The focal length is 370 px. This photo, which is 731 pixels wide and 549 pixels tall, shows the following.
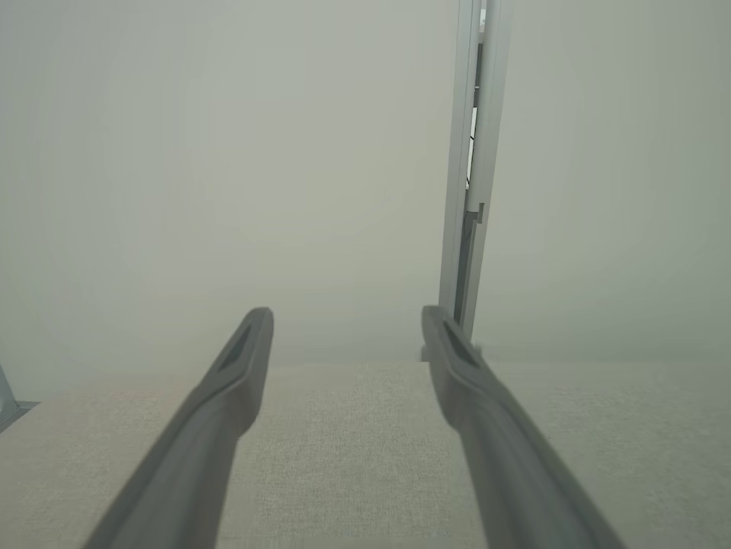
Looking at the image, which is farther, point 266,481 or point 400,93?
point 400,93

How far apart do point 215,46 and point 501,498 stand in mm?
674

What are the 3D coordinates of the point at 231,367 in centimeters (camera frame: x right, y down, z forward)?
(-3.0, 2.0, 8.1)

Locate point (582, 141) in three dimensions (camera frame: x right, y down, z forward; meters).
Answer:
(0.347, -0.213, 0.610)

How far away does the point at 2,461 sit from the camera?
0.289 meters

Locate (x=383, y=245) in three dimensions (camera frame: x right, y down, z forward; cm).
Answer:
(3.2, -5.2, 66.1)

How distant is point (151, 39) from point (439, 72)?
1.438 ft

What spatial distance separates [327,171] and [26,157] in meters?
0.517

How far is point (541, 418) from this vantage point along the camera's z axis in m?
0.334

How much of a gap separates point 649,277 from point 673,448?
19.05 inches

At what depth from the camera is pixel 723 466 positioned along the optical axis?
276 mm

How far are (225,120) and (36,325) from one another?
0.579 m

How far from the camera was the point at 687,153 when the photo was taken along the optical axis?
0.610 metres

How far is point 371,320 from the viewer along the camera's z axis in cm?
71.0

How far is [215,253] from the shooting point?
0.666 meters

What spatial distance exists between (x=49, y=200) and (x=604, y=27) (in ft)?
3.092

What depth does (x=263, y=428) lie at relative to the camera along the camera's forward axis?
323 millimetres

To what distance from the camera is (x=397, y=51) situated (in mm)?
565

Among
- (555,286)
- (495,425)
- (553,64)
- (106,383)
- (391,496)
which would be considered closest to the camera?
(495,425)

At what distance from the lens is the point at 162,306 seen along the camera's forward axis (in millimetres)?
700

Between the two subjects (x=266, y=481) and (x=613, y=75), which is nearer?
(x=266, y=481)

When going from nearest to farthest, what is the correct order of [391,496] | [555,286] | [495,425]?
1. [495,425]
2. [391,496]
3. [555,286]
